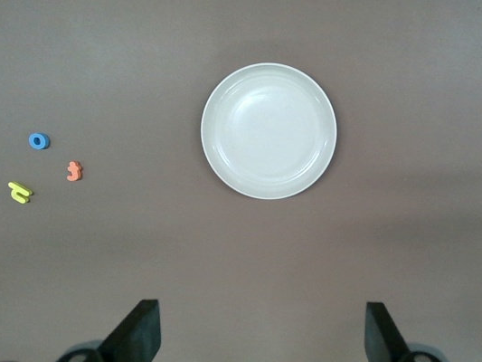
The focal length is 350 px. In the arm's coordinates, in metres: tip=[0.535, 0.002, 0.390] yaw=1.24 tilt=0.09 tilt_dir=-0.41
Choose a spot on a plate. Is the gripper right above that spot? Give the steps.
Plate: pixel (269, 124)
Spot straight below the gripper: (281, 170)
Error right in the picture ~ -0.015 m
Error up in the picture ~ 0.070 m
Picture right, in the arm's axes = (cos(yaw), sin(yaw)) = (cos(1.24), sin(1.24)) = (0.325, 0.946)
Picture up, in the arm's axes = (-sin(yaw), cos(yaw)) = (-0.946, 0.325)
Move = error right * picture right + error up * picture up = -0.015 * (0.325, 0.946) + 0.070 * (-0.946, 0.325) = (-0.071, 0.009) m
Target = tip + move = (0.535, 0.002) + (-0.071, 0.009) = (0.464, 0.011) m
Distance to move = sqrt((-0.071)**2 + 0.009**2) = 0.072 m
Lined up (within 0.02 m)? 0.072 >= 0.02, so no
